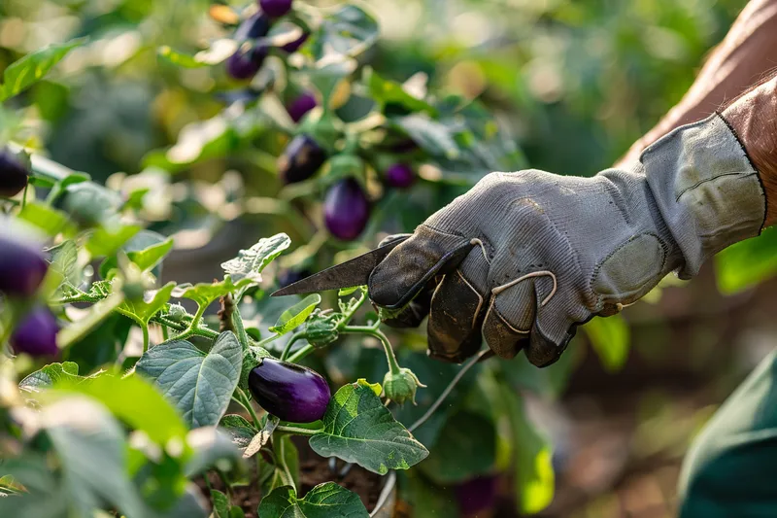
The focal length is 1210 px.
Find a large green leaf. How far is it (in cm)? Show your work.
Pixel: (365, 432)
Edges: (326, 410), (419, 462)
Apparent size = sqrt((419 - 326)^2 + (462 - 410)^2) = 107 px
Actual size ≈ 5.7 cm
Distance = focal length * actual size / apparent size = 1210 * 5.7 / 107 = 64.5 cm
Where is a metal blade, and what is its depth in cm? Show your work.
Pixel: (341, 273)
Edges: (271, 295), (406, 238)
Apparent size = sqrt((406 - 271)^2 + (295 - 238)^2) = 147 px
Actual size ≈ 8.8 cm
Distance = focal length * actual size / apparent size = 1210 * 8.8 / 147 = 72.4 cm
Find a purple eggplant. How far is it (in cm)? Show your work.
Pixel: (289, 391)
Edges: (249, 373), (325, 405)
Apparent size = sqrt((325 - 249)^2 + (405 - 373)^2) = 82 px
Actual size ≈ 4.5 cm
Distance = focal length * actual size / apparent size = 1210 * 4.5 / 82 = 66.4 cm
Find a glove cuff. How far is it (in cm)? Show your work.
Pixel: (704, 189)
Edges: (689, 124), (718, 251)
Apparent size = sqrt((718 - 689)^2 + (251 - 124)^2) = 130 px
Actual size ≈ 8.2 cm
Distance = focal length * actual size / apparent size = 1210 * 8.2 / 130 = 76.3 cm
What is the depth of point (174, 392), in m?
0.606
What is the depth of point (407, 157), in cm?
91.9
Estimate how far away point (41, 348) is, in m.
0.578
